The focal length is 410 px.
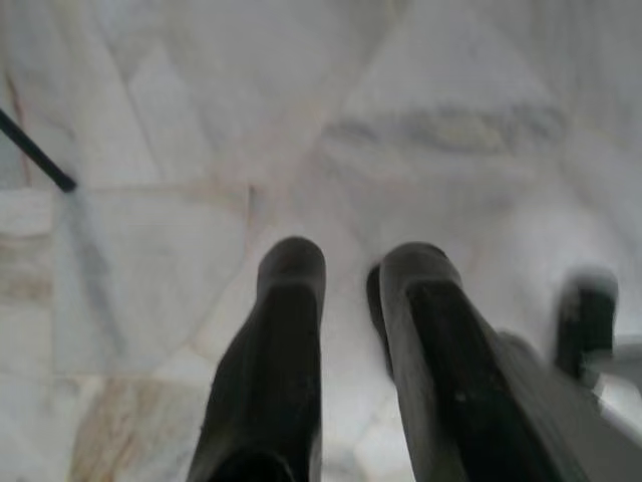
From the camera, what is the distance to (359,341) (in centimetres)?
62.9

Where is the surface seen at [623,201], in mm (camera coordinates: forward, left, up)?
(608, -450, 61)

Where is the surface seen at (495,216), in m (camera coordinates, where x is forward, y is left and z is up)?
(0.619, -0.260, 0.039)

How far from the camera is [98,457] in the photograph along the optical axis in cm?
65.2

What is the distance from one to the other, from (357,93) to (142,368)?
0.552 m

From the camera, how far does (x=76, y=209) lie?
2.186ft

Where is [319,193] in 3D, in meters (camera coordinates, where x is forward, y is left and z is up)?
(0.638, 0.007, 0.076)

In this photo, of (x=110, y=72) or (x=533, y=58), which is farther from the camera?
(x=110, y=72)

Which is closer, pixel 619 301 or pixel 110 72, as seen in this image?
pixel 619 301

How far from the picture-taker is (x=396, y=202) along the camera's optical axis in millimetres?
630

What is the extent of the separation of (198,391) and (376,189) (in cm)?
42.3

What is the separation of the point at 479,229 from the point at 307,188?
272mm

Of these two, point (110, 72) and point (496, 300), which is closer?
point (496, 300)

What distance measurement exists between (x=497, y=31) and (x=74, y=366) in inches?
33.65

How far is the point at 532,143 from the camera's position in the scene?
61.9 cm

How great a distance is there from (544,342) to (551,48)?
449 millimetres

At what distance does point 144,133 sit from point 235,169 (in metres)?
0.164

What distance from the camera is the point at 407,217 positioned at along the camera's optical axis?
628 millimetres

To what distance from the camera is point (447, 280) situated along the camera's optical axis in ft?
0.252

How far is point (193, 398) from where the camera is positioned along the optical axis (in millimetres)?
644

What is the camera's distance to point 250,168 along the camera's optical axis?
0.647m
